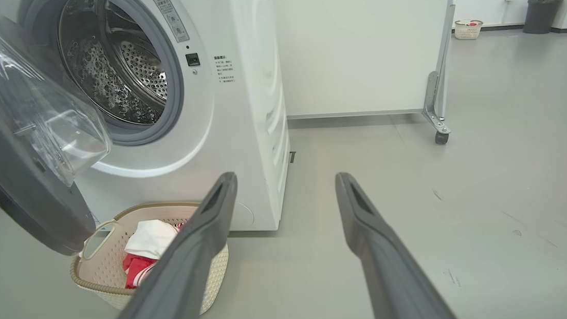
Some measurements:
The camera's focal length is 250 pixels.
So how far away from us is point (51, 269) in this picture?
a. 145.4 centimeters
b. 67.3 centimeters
b
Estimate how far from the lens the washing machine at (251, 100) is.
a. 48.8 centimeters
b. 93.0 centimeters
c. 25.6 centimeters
a
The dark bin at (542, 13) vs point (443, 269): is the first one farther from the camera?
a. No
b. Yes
b
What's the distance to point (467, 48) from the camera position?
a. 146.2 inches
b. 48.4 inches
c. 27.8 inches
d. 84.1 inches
d
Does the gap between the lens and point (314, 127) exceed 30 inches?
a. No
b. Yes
b
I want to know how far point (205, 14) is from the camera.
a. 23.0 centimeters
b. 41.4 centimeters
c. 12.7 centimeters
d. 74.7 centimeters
b
